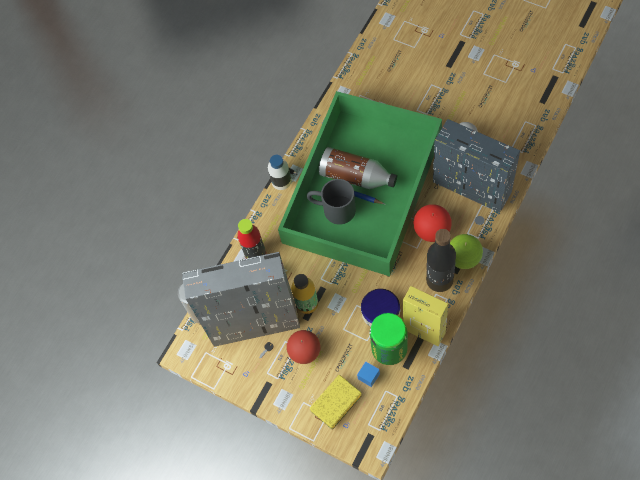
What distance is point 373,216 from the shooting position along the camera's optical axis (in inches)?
85.87

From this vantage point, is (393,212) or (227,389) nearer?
(227,389)

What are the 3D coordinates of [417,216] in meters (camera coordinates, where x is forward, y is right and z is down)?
(2.105, 0.216, -0.052)

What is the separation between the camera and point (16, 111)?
3.473 m

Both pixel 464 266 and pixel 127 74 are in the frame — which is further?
pixel 127 74

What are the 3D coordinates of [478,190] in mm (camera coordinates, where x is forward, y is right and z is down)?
(2123, 353, -110)

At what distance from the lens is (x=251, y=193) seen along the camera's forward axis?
3.247 m

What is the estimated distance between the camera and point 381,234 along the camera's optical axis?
2160mm

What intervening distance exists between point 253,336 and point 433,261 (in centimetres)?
42.8

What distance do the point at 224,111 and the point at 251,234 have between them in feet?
4.708

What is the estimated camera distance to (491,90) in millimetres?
2298

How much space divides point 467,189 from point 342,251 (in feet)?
1.054

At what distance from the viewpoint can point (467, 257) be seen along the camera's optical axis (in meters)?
2.054

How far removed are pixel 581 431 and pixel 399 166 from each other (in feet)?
3.646

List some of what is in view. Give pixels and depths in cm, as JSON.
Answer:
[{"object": "can", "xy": [379, 304], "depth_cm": 205.6}, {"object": "sponge", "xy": [335, 401], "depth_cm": 198.6}]

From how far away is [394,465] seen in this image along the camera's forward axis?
282.2 cm

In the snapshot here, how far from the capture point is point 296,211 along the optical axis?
218.3 centimetres

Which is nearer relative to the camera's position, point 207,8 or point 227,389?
point 227,389
